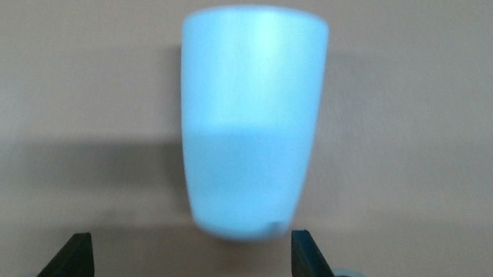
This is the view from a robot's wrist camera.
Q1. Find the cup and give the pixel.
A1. (253, 121)

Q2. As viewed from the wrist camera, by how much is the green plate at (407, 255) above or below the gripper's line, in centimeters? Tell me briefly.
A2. This image doesn't seem to have a green plate in it.

